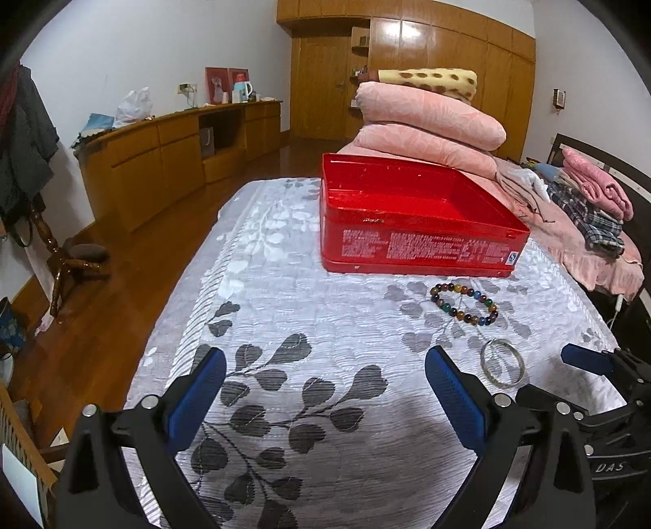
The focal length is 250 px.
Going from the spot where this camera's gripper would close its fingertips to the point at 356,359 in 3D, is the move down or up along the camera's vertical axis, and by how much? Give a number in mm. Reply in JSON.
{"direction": "down", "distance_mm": 24}

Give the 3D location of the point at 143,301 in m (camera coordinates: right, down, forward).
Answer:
(-0.772, 0.102, 0.855)

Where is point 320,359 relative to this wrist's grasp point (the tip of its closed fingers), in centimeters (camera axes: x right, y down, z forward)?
(-0.3, 2.3, 4.0)

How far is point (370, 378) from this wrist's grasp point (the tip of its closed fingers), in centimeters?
5.4

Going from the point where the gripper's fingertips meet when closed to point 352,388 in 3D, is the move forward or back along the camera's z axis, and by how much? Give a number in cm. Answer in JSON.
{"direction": "forward", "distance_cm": 2.2}

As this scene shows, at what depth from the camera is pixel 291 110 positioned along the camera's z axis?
10.978 feet

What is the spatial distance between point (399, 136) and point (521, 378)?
96.5 centimetres

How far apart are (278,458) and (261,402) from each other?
0.04 metres

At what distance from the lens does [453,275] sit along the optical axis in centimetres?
25.3

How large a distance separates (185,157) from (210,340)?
1693 millimetres

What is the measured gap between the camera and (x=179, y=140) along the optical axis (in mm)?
1252

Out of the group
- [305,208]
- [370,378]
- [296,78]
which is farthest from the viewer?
[296,78]

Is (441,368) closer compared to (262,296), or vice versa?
(441,368)

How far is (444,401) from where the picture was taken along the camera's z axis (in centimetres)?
8.6

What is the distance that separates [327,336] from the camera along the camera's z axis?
7.30 inches

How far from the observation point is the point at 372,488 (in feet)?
0.33

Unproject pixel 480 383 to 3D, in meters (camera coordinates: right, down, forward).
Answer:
(0.058, 0.040, 0.075)

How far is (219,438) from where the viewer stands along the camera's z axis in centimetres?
11.7

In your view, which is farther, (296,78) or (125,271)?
(296,78)

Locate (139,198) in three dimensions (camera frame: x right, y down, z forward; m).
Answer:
(-1.086, -0.460, 1.108)

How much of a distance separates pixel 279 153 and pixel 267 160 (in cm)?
42.4

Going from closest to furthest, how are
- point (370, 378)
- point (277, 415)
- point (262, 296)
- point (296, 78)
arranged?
point (277, 415) → point (370, 378) → point (262, 296) → point (296, 78)

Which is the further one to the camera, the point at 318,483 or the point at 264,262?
the point at 264,262

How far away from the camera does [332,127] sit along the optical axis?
334.5 cm

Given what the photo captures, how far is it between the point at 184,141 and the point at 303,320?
1.71 metres

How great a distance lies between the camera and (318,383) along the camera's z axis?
0.508 ft

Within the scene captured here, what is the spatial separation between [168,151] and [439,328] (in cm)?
169.3
